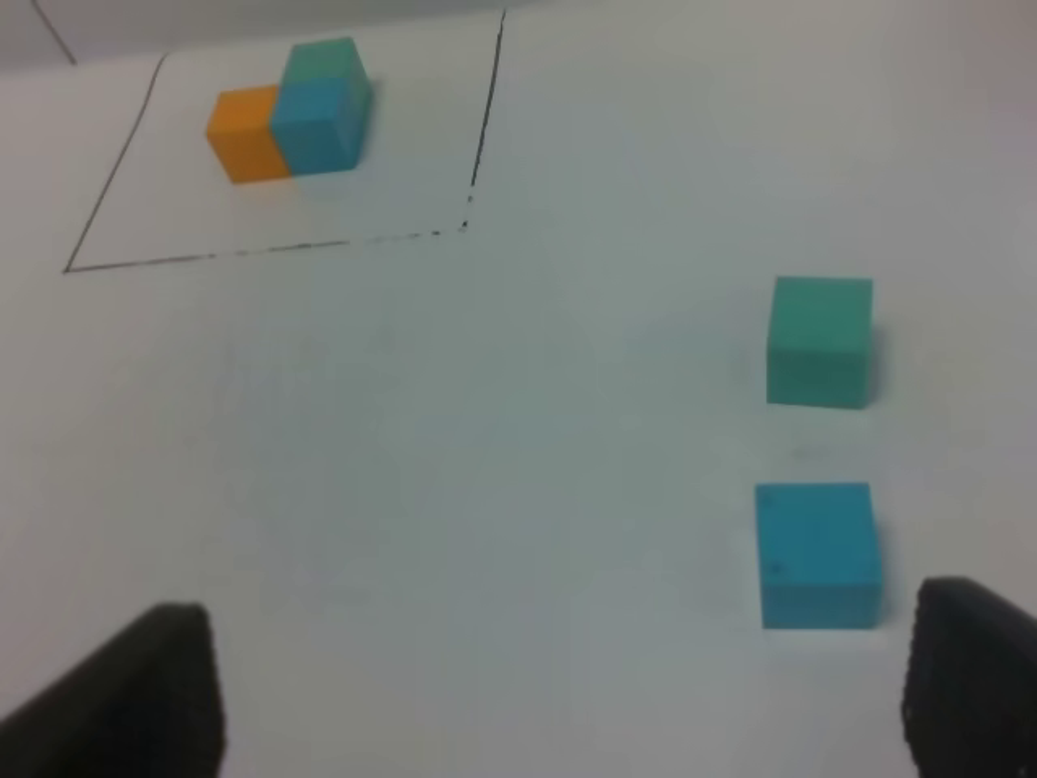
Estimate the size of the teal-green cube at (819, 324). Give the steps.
Real span: about 5.2 cm
Edge pixels: (817, 405), (821, 279)
Span in the image = sqrt((821 - 817)^2 + (405 - 279)^2) = 126 px
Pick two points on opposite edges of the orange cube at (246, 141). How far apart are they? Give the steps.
Real span: about 5.2 cm
Edge pixels: (239, 89), (252, 181)
Span in the image = sqrt((252 - 239)^2 + (181 - 89)^2) = 93 px
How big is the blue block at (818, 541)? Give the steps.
Real span: about 5.0 cm
Edge pixels: (817, 485), (821, 628)
Span in the image = sqrt((821 - 817)^2 + (628 - 485)^2) = 143 px
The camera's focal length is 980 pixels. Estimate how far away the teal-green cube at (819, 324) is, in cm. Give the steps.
Depth = focal length * real span / span in the image = 980 * 5.2 / 126 = 40.4 cm
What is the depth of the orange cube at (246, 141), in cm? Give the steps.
Depth = focal length * real span / span in the image = 980 * 5.2 / 93 = 54.8 cm
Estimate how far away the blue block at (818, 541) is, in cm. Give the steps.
Depth = focal length * real span / span in the image = 980 * 5.0 / 143 = 34.3 cm
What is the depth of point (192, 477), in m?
0.452
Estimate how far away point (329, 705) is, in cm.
36.9
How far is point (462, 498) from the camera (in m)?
0.417
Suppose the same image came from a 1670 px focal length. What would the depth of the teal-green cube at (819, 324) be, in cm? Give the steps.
Depth = focal length * real span / span in the image = 1670 * 5.2 / 126 = 68.9 cm
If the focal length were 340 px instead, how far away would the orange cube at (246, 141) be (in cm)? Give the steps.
Depth = focal length * real span / span in the image = 340 * 5.2 / 93 = 19.0 cm
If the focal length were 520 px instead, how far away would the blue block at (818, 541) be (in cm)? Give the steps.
Depth = focal length * real span / span in the image = 520 * 5.0 / 143 = 18.2 cm
